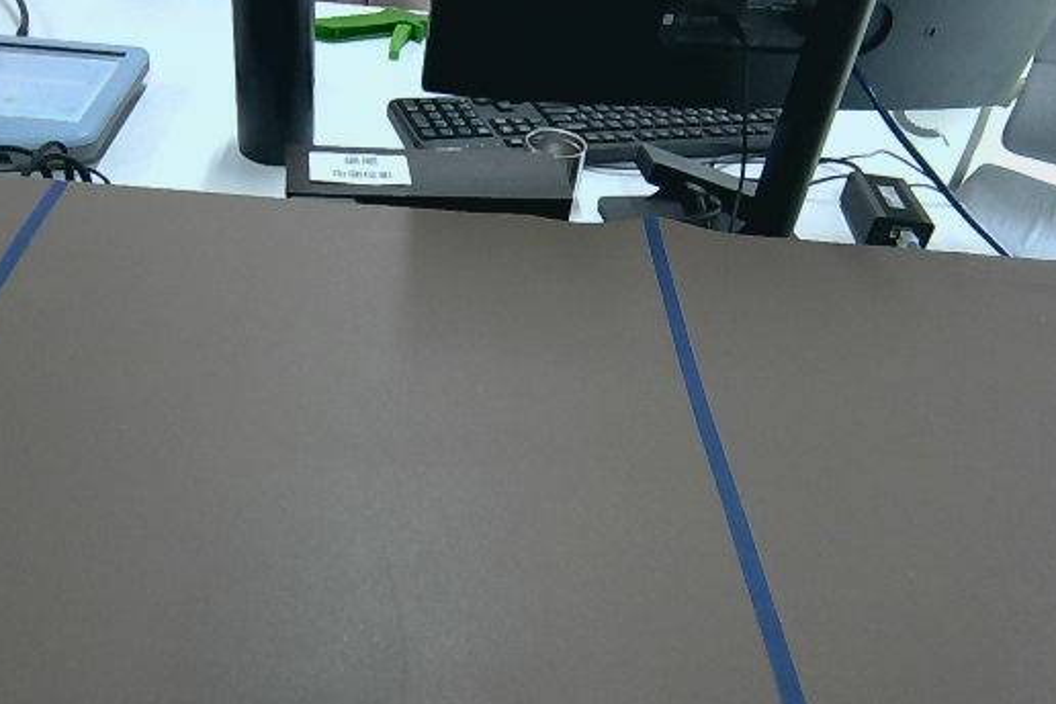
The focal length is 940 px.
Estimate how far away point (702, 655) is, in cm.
39.1
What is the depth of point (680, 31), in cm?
70.3
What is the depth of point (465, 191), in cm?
73.2
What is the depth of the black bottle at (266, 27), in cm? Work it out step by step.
Real span ≈ 6.4 cm
Edges: (234, 27), (312, 27)
Span in the image = 312 - 234 = 78 px
Depth = focal length × real span / span in the image = 940 × 6.4 / 78 = 77.1 cm
